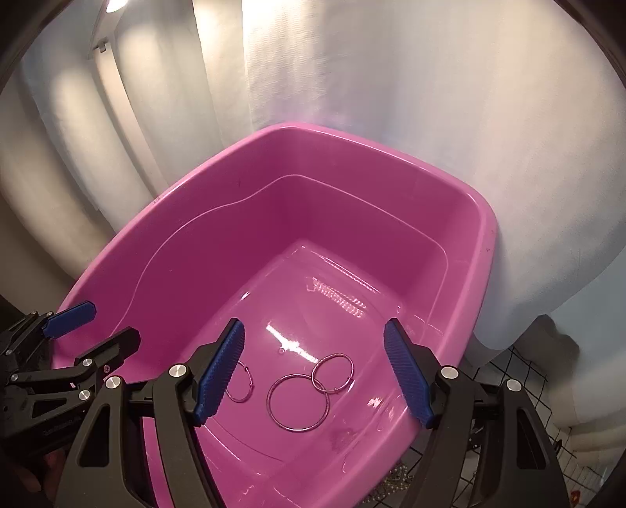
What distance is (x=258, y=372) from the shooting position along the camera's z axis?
0.27 meters

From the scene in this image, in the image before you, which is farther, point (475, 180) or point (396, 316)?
point (396, 316)

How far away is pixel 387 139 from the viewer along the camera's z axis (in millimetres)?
234

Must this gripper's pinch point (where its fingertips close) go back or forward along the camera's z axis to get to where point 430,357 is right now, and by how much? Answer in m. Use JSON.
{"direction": "back", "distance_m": 0.046}

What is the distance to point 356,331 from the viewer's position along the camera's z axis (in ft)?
0.97

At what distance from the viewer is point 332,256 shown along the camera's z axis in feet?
1.14

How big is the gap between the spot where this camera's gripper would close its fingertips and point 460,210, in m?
0.15

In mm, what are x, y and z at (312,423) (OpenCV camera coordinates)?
(-3, 181, 236)

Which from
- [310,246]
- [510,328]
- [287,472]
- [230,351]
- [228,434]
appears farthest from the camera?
[310,246]

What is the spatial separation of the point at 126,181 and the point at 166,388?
1.341 feet

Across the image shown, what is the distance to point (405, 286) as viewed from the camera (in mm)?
284

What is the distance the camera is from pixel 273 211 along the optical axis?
304mm

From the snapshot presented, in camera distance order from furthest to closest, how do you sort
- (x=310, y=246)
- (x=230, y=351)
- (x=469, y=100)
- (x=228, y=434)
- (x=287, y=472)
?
(x=310, y=246)
(x=228, y=434)
(x=287, y=472)
(x=469, y=100)
(x=230, y=351)

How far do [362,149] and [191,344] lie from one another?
1.039 ft

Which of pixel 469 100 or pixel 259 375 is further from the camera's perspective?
pixel 259 375

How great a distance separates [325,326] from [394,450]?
225mm

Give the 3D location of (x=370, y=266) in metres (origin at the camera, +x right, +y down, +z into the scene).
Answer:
(0.074, 0.000, 0.311)

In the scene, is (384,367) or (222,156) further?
(384,367)

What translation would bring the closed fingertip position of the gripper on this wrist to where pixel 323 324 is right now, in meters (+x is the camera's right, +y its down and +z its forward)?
(0.011, 0.038, 0.173)

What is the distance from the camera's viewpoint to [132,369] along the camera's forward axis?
20.5 cm

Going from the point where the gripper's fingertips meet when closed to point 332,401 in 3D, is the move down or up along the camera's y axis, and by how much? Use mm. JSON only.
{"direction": "down", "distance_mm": 121}

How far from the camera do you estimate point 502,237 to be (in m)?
0.14

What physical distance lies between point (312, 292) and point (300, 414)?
163 mm

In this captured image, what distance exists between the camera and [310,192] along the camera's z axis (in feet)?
0.95

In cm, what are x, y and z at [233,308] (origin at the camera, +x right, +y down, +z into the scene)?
(-11.3, 5.9, 32.0)

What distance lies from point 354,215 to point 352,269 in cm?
9.2

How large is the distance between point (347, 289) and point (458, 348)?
22.9 centimetres
